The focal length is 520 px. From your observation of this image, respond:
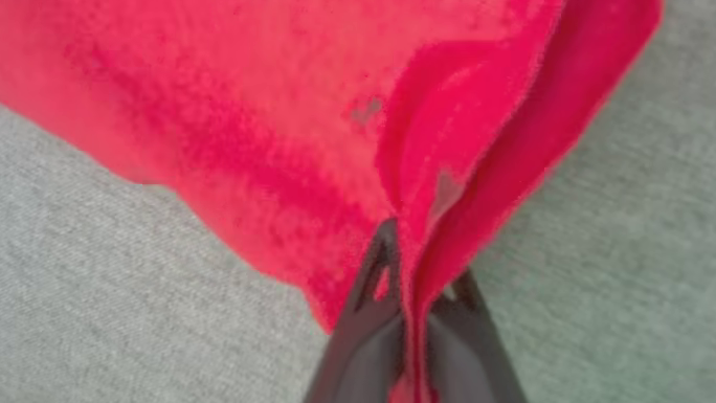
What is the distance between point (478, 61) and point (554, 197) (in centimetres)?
3.1

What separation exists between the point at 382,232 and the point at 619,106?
0.172 feet

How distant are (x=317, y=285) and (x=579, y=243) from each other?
57 millimetres

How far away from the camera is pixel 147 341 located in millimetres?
137

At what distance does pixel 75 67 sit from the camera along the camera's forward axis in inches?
5.04

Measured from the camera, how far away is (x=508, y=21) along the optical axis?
0.095 m

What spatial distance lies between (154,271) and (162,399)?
0.035m

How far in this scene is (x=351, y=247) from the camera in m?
0.110

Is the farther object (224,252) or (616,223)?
(224,252)

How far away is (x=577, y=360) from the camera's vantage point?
102mm

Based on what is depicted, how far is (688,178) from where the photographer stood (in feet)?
0.304

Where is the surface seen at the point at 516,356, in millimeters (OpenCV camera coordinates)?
(34, 33, 106)

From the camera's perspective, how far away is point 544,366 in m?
0.105

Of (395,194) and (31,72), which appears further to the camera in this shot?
(31,72)

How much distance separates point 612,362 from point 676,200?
3.6 centimetres

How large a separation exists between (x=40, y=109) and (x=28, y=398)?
0.088 meters

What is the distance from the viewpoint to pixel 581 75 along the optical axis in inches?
3.64

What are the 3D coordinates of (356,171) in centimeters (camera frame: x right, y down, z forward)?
(0.0, -0.7, 10.8)

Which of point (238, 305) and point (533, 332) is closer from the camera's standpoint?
point (533, 332)

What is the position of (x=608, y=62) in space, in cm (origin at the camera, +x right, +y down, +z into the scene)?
(4.7, -2.6, 9.2)

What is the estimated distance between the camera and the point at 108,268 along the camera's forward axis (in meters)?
0.138
